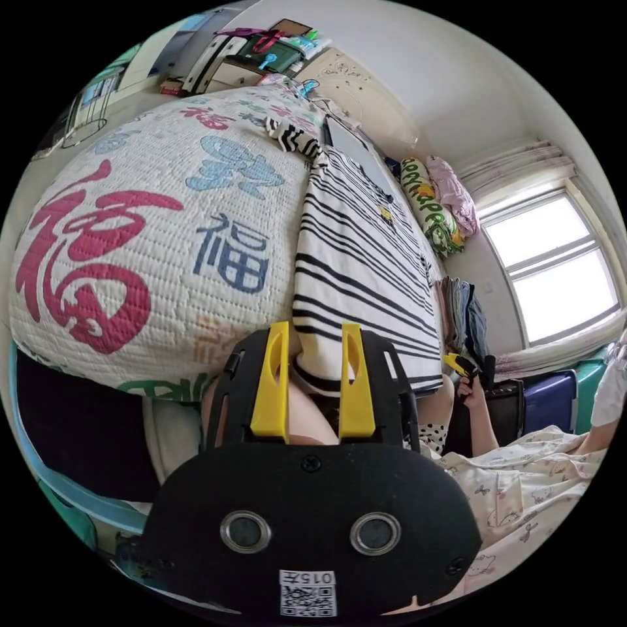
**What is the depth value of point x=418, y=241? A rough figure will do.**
About 103cm from the camera.

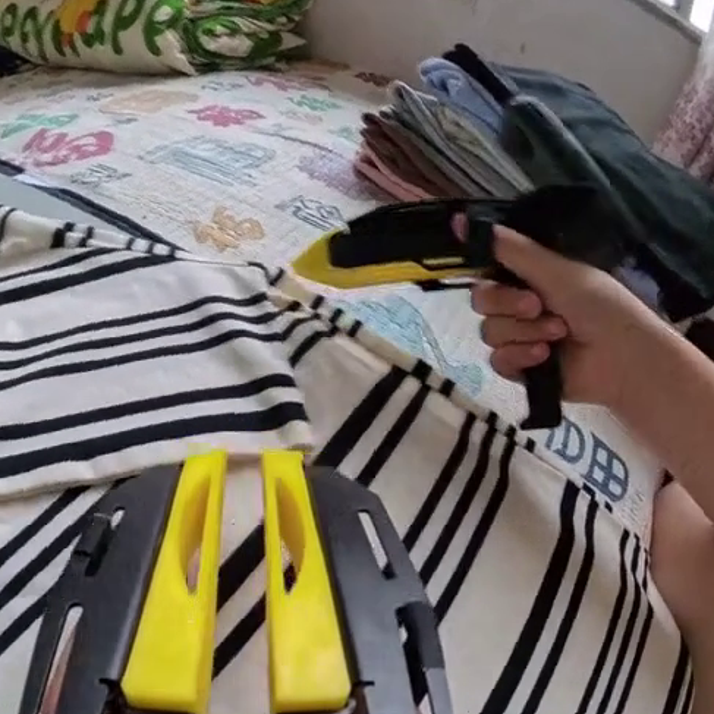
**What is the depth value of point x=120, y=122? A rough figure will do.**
About 65cm from the camera.

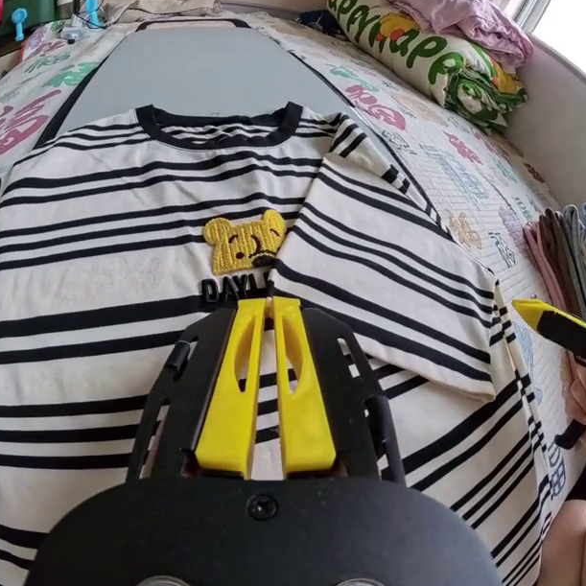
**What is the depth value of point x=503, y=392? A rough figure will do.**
About 25cm from the camera.

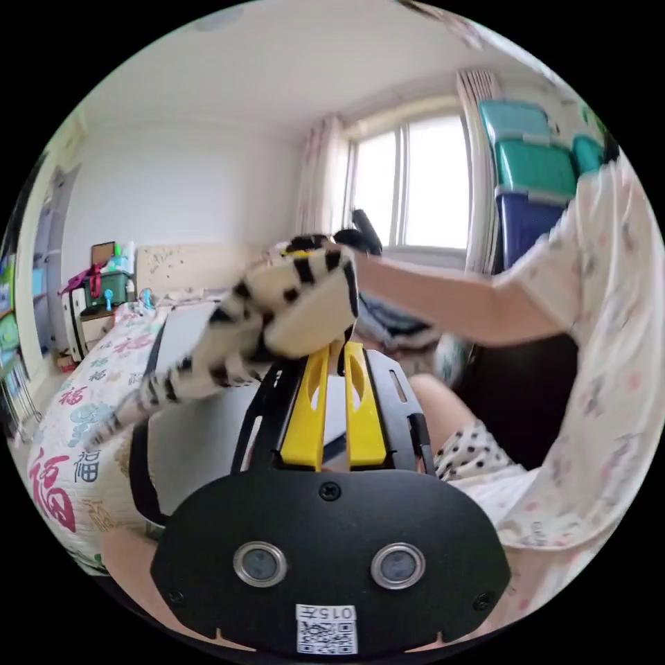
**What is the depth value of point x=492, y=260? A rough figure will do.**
About 92cm from the camera.

